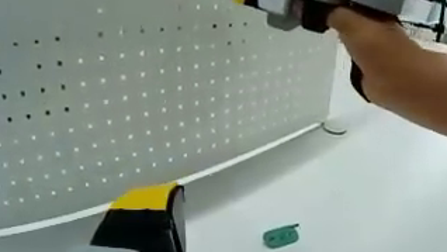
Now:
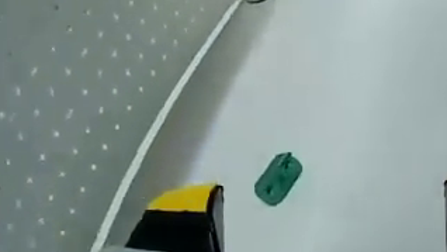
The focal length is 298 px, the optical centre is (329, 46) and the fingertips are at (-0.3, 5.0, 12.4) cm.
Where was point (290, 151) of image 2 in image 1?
[298, 224]
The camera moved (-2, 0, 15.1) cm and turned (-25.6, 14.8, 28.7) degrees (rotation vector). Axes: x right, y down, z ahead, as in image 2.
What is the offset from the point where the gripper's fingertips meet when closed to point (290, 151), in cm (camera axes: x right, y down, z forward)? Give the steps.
Same point in image 1: (298, 224)
Lens distortion: too large to triangulate
Estimated depth ≈ 24.2 cm
Right of the camera ≈ -3.4 cm
Down from the camera ≈ 8.9 cm
Offset = (right, down, depth) - fingertips = (-3.4, 8.9, 24.2) - (-0.3, 5.0, 12.4) = (-3.1, 3.9, 11.8) cm
If I closed now, would that point be between the fingertips? no
